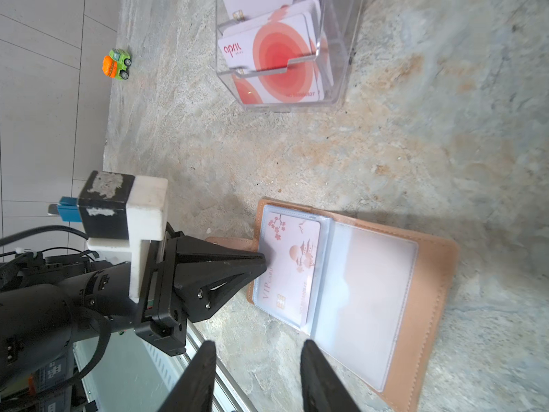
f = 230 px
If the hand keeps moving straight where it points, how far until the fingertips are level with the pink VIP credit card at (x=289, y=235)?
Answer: 11.8 cm
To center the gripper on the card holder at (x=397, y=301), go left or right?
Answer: right
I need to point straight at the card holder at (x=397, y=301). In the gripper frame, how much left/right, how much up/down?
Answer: right: 9.5 cm and down: 2.9 cm
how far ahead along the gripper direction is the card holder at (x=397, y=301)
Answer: 5.5 cm
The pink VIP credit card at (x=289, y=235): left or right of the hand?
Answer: right
